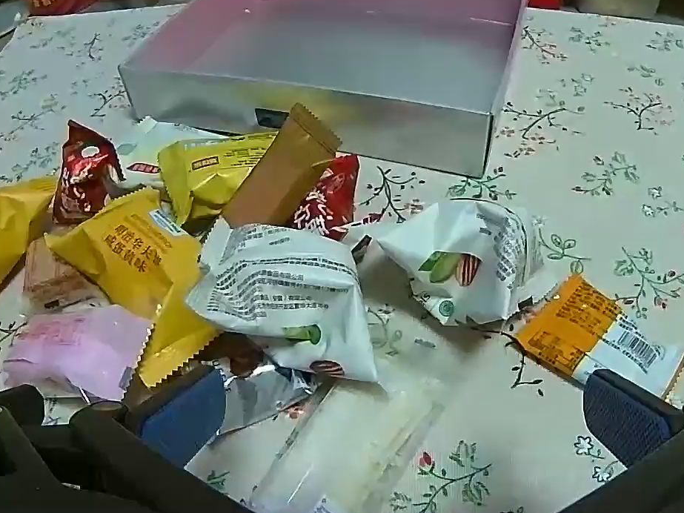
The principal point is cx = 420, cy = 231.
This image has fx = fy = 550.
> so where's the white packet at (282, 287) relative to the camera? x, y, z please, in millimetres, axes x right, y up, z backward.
(-47, -17, -199)
